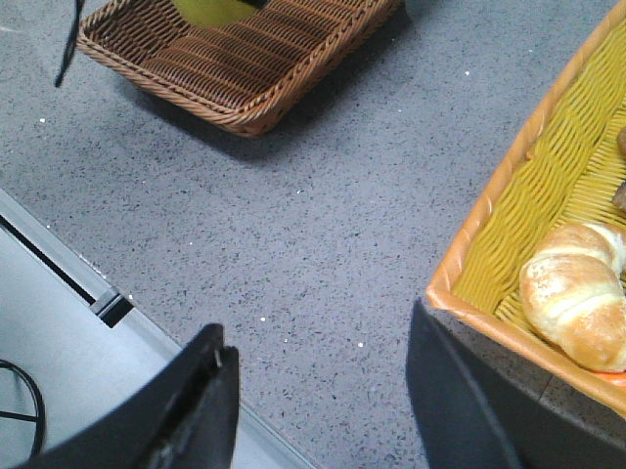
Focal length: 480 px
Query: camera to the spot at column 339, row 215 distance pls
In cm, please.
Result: Close to 39.9 centimetres.
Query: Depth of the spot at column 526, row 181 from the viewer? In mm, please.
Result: Its depth is about 343 millimetres.
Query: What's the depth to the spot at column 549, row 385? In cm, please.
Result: It's 30.7 centimetres away.
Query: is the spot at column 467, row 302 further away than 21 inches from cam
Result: no
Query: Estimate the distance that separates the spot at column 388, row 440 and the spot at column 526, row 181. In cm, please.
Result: Estimated: 19.9 centimetres.
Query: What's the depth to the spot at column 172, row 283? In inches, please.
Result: I'd say 14.9 inches.
